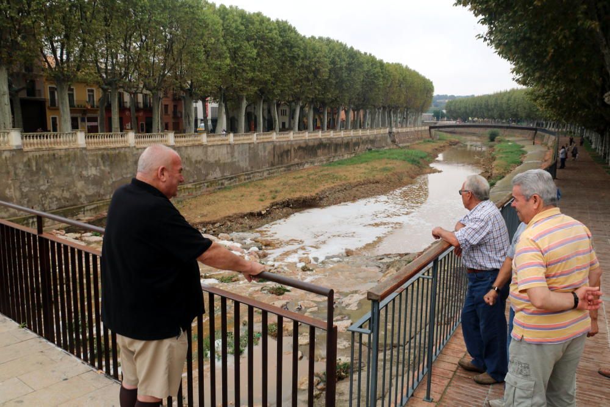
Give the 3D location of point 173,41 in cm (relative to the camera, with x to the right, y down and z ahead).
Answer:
(-826, -1019, 2909)

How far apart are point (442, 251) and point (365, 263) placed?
13.0m

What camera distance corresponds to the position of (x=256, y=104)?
4453 centimetres

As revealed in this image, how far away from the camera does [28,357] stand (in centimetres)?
463

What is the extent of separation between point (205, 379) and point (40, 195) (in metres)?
16.2

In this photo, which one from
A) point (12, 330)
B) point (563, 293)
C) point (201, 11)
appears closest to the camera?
point (563, 293)

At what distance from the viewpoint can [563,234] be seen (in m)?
2.82

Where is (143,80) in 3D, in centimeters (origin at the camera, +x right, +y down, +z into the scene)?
(-1001, -761, 2873)

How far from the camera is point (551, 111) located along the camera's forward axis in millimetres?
33312

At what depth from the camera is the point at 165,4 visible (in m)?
27.7

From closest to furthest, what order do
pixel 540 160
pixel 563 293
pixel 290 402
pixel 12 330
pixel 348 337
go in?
1. pixel 563 293
2. pixel 12 330
3. pixel 290 402
4. pixel 348 337
5. pixel 540 160

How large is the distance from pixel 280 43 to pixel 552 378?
129ft

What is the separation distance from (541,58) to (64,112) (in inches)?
893

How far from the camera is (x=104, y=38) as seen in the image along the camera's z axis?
995 inches

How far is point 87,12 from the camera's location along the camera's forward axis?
23.4 metres

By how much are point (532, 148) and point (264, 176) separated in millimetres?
40062

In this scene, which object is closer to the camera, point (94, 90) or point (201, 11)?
point (201, 11)

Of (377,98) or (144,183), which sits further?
(377,98)

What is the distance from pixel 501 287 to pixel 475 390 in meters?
1.10

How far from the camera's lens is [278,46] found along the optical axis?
1590 inches

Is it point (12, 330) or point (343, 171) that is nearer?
point (12, 330)

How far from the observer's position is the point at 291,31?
41.9 meters

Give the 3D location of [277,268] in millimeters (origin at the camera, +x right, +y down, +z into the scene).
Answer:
(-962, 2263, 16062)
